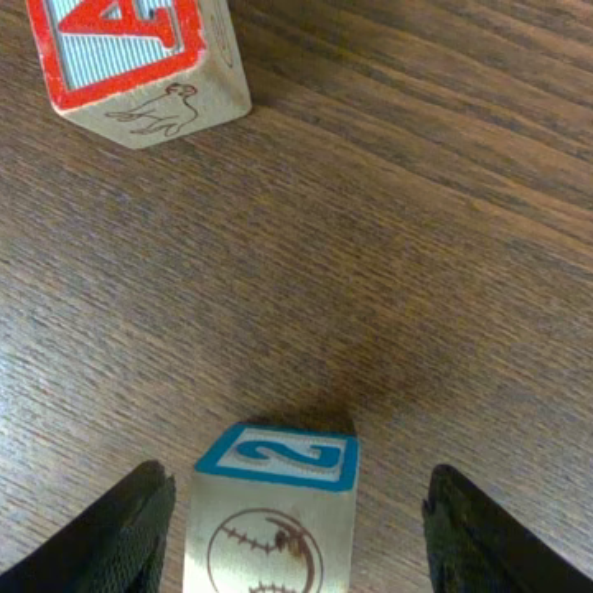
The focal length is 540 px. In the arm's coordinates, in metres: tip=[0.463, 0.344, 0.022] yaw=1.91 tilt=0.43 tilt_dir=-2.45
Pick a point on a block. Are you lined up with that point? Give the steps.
Block: pixel (275, 475)
Where the gripper would land: (293, 490)
Gap right in the picture ≈ -0.003 m
Gap up in the picture ≈ 0.003 m
Picture right, in the arm's axes = (cos(yaw), sin(yaw)) = (cos(1.91), sin(1.91)) = (-0.333, 0.943)
Picture up, in the arm's axes = (-sin(yaw), cos(yaw)) = (-0.943, -0.333)
Move = gap right · picture right + gap up · picture up = -0.003 · (-0.333, 0.943) + 0.003 · (-0.943, -0.333) = (-0.002, -0.004) m
Target = tip + move = (0.463, 0.344) + (-0.002, -0.004) = (0.461, 0.340) m
Length of the move = √((-0.002)² + (-0.004)²) = 0.004 m
Lined up (within 0.02 m)? 0.004 < 0.02, so yes
